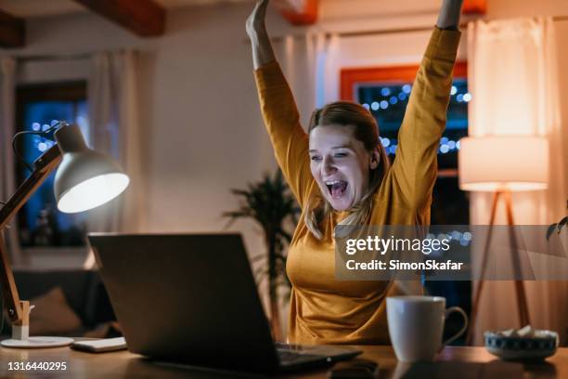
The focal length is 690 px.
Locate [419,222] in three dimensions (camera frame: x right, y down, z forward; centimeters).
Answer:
(30, 7, 155)

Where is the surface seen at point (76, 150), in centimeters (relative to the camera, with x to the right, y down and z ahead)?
(-39, -7, 129)

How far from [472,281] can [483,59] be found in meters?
1.52

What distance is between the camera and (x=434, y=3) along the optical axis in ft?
16.1

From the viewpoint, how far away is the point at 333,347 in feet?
3.96

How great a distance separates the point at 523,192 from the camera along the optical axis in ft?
15.0

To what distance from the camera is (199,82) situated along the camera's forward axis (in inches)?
217

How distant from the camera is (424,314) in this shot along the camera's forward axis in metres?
1.07

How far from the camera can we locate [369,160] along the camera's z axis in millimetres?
1604

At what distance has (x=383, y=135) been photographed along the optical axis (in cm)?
512

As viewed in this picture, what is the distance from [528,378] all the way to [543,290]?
3.79 meters

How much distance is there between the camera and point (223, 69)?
5.44m

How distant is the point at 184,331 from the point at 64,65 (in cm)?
524

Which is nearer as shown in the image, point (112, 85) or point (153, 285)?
point (153, 285)

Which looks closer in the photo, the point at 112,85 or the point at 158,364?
the point at 158,364

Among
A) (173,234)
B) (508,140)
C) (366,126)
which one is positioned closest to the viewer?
(173,234)

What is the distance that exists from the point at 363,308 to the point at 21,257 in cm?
488

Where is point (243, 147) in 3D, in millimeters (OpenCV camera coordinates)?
(-315, -330, 5352)

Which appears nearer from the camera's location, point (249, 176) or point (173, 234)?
point (173, 234)

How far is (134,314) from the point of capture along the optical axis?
1.15 metres

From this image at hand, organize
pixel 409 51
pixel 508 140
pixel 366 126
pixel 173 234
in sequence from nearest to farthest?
pixel 173 234 → pixel 366 126 → pixel 508 140 → pixel 409 51

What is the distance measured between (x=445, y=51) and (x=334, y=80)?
3.85 m

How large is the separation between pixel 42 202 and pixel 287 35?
2.48m
